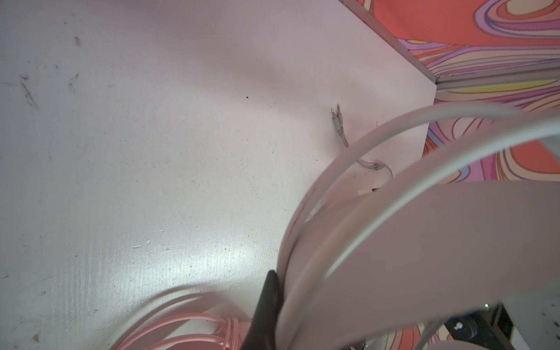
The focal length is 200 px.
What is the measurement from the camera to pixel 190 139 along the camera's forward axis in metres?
0.219

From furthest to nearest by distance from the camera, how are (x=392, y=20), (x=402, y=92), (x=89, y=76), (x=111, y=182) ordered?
(x=402, y=92)
(x=392, y=20)
(x=111, y=182)
(x=89, y=76)

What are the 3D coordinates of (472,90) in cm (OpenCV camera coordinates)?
(56.8, -22.5, 58.1)

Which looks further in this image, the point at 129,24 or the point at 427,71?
the point at 427,71

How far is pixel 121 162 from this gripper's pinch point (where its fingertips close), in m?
0.188

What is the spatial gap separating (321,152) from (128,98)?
0.893ft

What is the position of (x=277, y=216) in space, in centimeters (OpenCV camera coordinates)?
(-0.6, 6.8, 31.6)

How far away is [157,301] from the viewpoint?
230mm

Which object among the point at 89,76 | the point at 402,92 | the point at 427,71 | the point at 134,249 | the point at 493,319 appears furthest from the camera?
the point at 427,71

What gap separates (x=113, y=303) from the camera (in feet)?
0.672

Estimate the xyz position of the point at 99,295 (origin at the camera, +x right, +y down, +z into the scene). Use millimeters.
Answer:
(-183, 117, 197)

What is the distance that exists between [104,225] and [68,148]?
7.2cm

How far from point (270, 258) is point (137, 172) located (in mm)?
223

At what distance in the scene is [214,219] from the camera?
25.3cm

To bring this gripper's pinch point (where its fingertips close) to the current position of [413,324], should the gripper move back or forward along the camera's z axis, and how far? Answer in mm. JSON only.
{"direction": "back", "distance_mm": 40}

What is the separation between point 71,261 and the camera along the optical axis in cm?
17.9

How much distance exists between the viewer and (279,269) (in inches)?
3.34

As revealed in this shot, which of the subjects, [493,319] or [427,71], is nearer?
[493,319]

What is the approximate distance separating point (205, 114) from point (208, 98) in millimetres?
17

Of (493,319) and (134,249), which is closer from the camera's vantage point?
(134,249)

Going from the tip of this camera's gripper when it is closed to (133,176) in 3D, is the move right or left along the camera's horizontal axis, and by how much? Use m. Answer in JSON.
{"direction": "left", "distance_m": 0.147}

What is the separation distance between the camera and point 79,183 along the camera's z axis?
6.81 inches

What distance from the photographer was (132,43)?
17.7 centimetres

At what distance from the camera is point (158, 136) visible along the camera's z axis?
201mm

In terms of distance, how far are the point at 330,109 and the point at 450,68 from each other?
491 millimetres

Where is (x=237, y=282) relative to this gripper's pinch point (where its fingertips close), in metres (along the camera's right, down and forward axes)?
(-0.065, 0.104, 0.199)

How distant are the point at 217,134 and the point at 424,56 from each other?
0.584m
